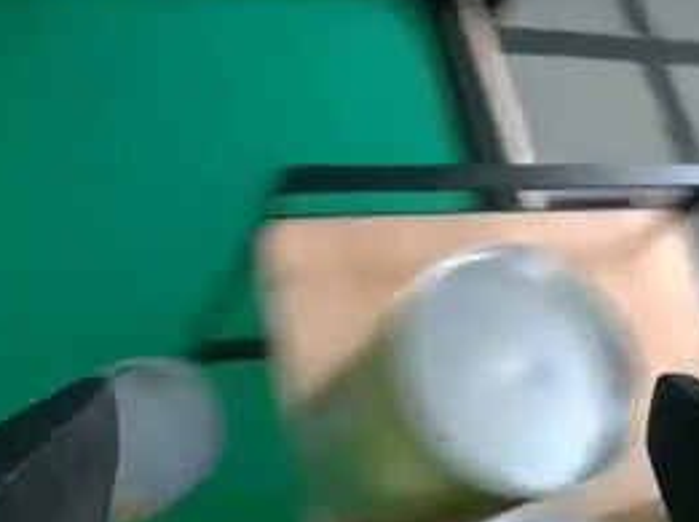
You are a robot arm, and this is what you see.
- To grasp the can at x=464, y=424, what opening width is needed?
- 0.062 m
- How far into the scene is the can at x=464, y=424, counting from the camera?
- 0.216 m
